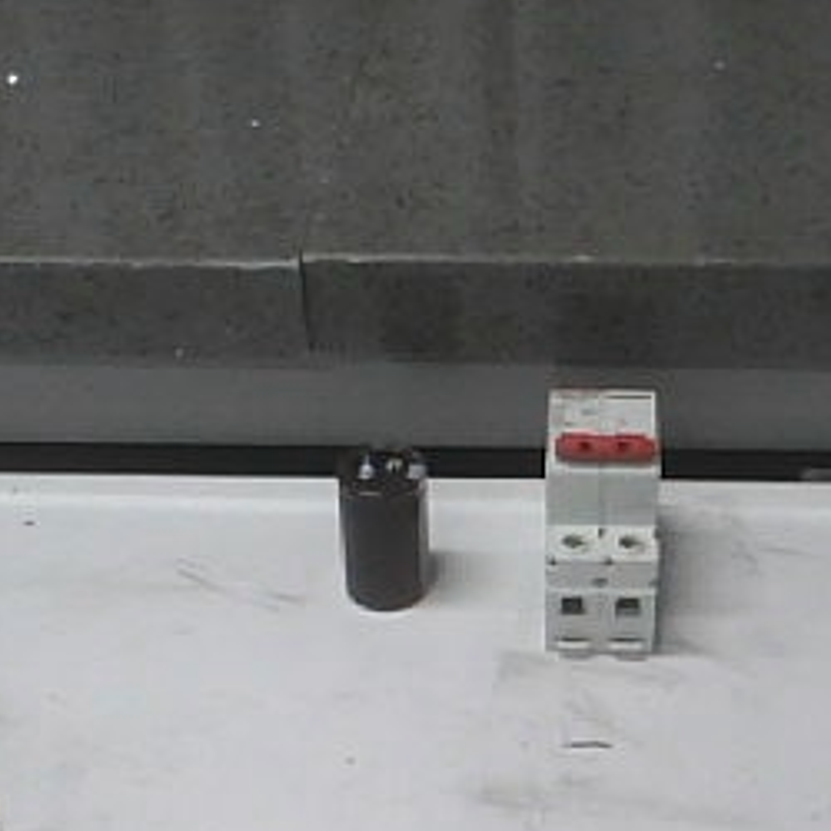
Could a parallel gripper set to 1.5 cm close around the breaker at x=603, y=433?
no
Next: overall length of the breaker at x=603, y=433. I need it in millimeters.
83 mm, roughly.
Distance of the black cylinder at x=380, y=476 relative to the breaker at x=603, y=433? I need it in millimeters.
It comes to 74 mm.
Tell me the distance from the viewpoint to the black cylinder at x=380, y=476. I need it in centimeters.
It's about 52.8 cm away.
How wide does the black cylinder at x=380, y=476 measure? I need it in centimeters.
2.7 cm or so.
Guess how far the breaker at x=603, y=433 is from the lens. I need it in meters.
0.507 m or so.
